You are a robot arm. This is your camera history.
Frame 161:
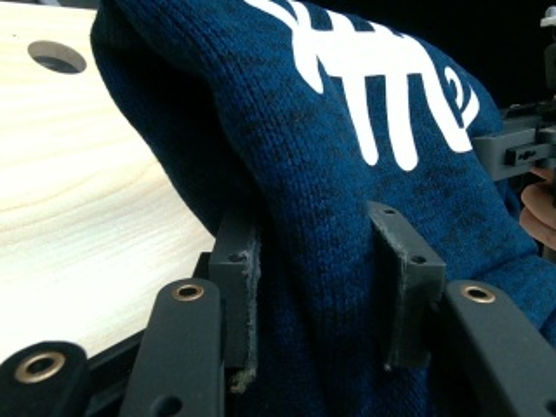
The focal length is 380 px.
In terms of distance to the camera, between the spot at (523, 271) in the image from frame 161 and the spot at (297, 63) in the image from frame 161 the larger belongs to the spot at (523, 271) in the image from frame 161.
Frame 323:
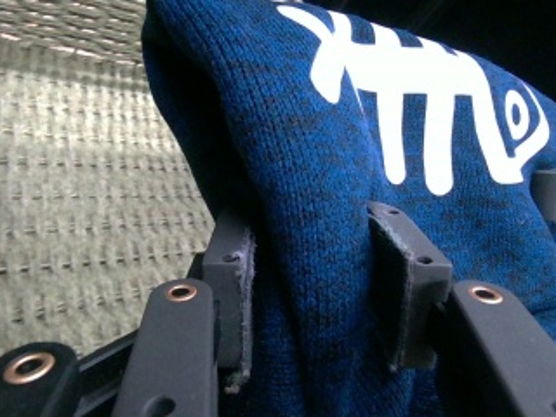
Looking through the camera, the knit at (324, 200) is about 77 millimetres away.
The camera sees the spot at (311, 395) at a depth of 83 millimetres.
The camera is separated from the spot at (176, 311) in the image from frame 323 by 62 millimetres.
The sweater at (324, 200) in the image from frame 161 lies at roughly 82 millimetres from the camera.
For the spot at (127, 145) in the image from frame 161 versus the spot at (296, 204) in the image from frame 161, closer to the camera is the spot at (296, 204) in the image from frame 161.
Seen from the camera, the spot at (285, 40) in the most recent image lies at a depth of 88 millimetres.
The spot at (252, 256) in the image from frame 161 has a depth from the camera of 82 millimetres.
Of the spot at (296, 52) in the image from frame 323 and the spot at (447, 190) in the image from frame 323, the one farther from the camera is the spot at (447, 190) in the image from frame 323.
